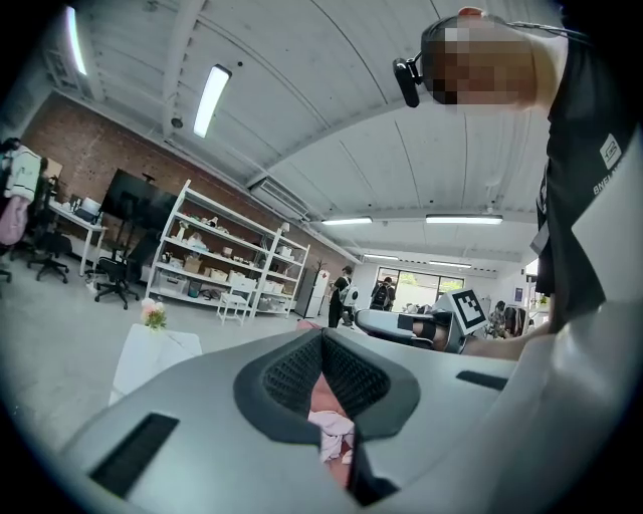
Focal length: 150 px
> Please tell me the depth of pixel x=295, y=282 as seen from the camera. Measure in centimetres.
422.0 centimetres
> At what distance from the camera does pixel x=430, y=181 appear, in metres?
1.873 metres
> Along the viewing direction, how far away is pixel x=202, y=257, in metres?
2.676 metres
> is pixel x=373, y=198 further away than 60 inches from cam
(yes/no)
yes
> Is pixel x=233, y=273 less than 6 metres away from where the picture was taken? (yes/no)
yes
